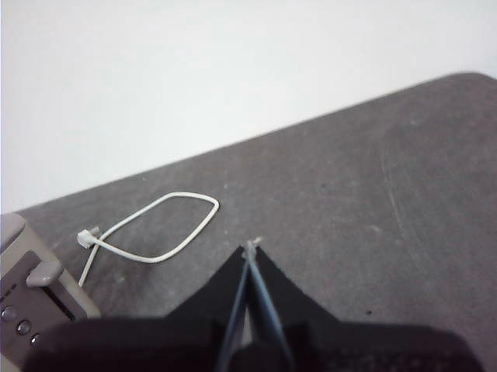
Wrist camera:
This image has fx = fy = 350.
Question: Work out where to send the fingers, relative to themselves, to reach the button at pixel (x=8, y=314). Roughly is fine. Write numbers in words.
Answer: left: two hundred twenty-two millimetres, down: one hundred fifty-two millimetres, forward: one hundred thirty-eight millimetres

